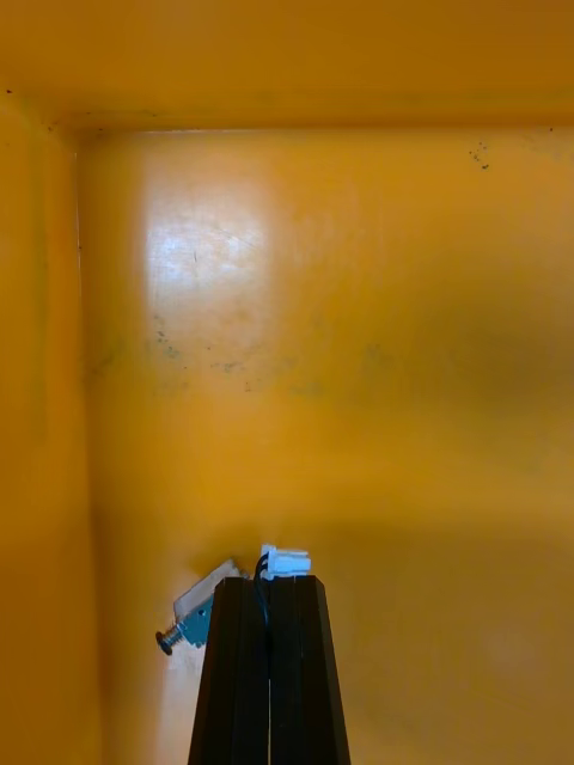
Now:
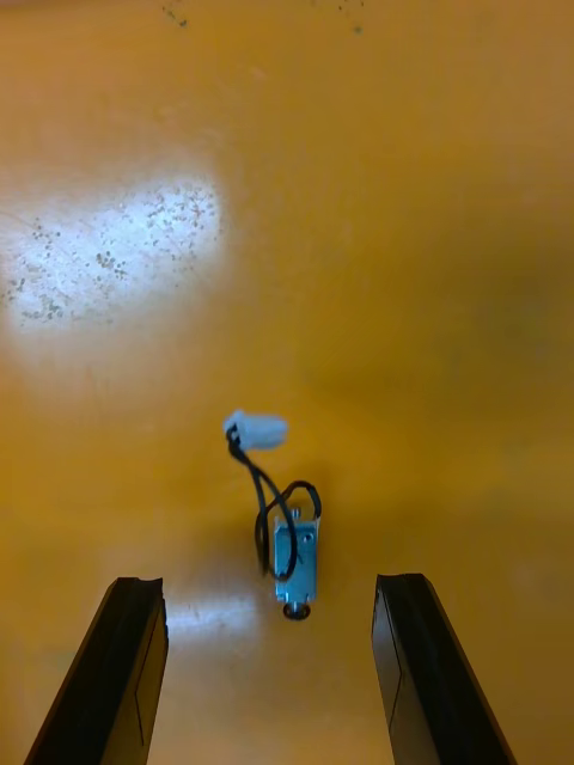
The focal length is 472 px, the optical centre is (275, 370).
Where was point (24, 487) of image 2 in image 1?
[253, 538]
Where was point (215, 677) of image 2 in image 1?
[392, 732]
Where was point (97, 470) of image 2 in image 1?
[325, 532]
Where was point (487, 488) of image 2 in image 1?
out of view
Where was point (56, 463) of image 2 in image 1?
[289, 521]
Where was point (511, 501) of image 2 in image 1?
out of view
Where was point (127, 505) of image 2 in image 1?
[346, 566]
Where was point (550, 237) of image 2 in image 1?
out of view
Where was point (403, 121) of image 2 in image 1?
out of view
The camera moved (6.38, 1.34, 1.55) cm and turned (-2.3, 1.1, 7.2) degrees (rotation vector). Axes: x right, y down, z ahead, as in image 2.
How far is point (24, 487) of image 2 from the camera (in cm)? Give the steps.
Same point in image 1: (253, 538)
Lens distortion: small
Without the rotation = (253, 538) rotated by (2.3, -1.1, -7.2) degrees = (264, 519)
Parallax in x = 264 - 24 = 240 px
Pixels from centre = 264 - 275 = -11 px
Depth = (focal length * move right - pixels from centre * move ahead) / parallax = (472 * 6.38 - (-11) * 1.55) / 240 = (3011.36 - (-17.05)) / 240 = 3028.41 / 240 = 12.6 cm
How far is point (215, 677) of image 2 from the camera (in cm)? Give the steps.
Same point in image 1: (392, 732)
Lens distortion: too large to triangulate
Depth ≈ 13.3 cm
